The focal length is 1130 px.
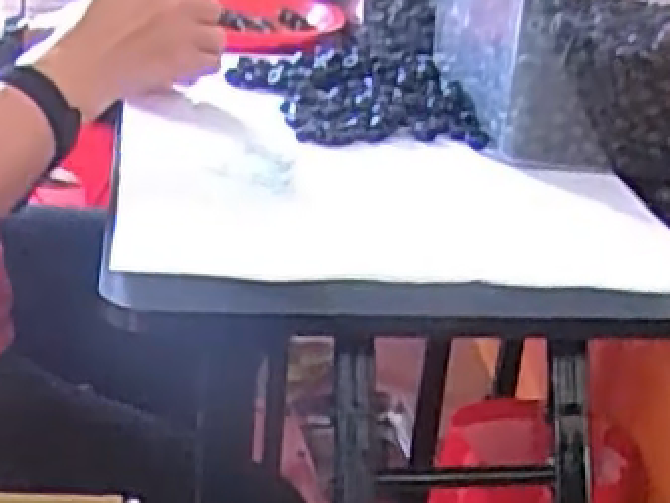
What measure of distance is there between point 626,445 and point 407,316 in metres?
0.83

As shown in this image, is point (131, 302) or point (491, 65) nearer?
point (131, 302)

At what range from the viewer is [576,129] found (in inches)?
35.24

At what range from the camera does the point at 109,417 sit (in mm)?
915

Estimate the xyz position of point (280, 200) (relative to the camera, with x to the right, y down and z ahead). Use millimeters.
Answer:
(-37, -35, 777)

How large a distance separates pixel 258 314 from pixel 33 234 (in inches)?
17.48

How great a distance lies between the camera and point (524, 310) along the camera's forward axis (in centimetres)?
65.8

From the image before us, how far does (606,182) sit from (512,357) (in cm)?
80.0

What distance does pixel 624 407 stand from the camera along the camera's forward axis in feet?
5.71

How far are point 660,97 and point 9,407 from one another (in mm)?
577

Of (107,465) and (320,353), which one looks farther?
(320,353)

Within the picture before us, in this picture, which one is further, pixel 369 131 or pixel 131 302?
pixel 369 131

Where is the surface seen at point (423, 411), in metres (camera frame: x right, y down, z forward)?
(0.146, 0.263, 1.845)

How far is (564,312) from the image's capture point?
66.1 cm

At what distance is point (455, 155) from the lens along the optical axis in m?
0.90

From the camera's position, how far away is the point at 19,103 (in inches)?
30.39

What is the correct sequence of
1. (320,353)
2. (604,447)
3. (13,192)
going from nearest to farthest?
(13,192), (604,447), (320,353)

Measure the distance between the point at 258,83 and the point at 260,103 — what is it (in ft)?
0.10

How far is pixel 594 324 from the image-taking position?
67.1 cm

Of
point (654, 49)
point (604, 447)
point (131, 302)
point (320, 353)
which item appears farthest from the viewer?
point (320, 353)

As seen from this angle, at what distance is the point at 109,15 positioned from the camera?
85.1 cm

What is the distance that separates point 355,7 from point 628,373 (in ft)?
2.52

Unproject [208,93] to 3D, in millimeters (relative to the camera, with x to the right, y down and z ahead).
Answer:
(-108, -134, 973)
